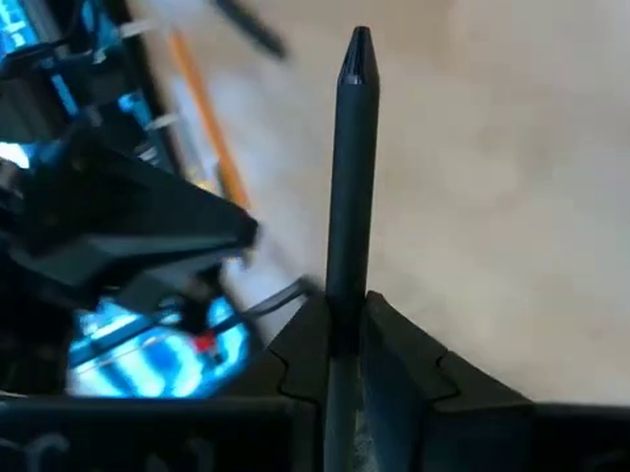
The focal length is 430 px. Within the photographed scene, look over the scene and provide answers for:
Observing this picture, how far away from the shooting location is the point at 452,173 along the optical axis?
139mm

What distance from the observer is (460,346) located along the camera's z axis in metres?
0.179

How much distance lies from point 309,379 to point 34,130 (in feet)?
1.635

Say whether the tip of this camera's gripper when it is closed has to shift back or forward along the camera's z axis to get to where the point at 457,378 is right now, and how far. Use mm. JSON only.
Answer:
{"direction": "back", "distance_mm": 46}

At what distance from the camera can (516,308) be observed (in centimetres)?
14.2

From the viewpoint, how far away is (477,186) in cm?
13.3

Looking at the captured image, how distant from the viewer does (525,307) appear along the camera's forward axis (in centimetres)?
13.8

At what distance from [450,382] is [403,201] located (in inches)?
4.37

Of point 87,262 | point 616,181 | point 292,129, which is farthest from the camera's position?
point 292,129

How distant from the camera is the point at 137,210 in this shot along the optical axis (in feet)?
0.525

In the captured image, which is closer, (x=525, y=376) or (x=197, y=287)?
(x=525, y=376)

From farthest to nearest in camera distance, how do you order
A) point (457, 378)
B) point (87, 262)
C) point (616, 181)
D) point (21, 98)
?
point (21, 98) → point (87, 262) → point (616, 181) → point (457, 378)

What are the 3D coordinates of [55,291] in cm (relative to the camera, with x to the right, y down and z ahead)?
(-11.6, 2.5, 18.6)

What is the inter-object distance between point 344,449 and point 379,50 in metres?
0.122

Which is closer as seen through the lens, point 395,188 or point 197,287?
point 395,188

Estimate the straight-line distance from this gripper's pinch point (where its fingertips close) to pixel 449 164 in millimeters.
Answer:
64

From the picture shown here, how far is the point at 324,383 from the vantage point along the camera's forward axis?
64 mm

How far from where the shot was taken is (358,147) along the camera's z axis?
97 millimetres

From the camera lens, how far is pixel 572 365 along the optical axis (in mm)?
132

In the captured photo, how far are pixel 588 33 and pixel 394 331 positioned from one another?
74mm

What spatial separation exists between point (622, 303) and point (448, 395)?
79 mm

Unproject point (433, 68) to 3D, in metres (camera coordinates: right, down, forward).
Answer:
(0.035, -0.050, 0.127)

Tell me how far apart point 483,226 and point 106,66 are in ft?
1.570

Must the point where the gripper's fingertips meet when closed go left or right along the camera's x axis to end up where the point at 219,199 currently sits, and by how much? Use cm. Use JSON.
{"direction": "left", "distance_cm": 4.3}

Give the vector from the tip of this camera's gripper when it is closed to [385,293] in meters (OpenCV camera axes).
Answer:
(0.028, 0.008, 0.105)

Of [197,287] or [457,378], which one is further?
[197,287]

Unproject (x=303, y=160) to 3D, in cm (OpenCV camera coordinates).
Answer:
(-0.6, -4.0, 22.5)
